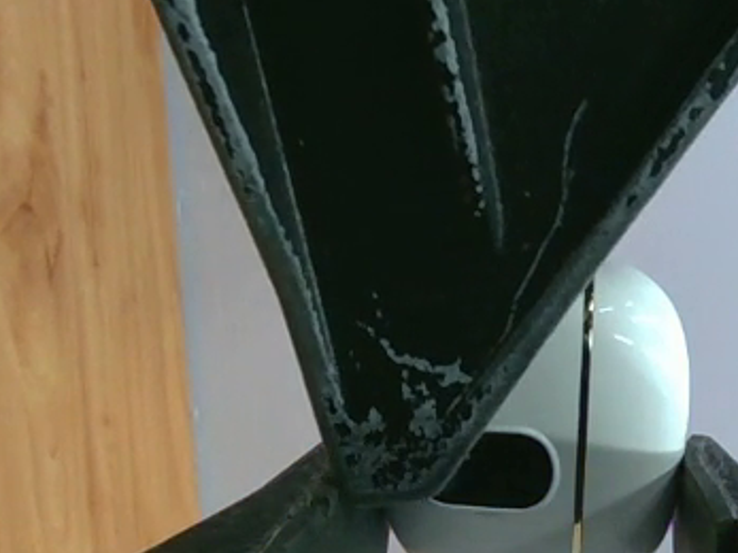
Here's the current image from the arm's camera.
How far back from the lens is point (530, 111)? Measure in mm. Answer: 90 mm
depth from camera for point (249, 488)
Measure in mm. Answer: 714 mm
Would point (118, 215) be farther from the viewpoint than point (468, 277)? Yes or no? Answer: yes
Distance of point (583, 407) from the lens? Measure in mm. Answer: 117 mm
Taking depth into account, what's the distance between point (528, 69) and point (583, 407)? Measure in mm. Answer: 48 mm
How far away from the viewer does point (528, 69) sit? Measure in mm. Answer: 89 mm
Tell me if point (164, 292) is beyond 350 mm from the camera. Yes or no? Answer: yes
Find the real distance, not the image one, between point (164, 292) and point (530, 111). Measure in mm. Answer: 648 mm
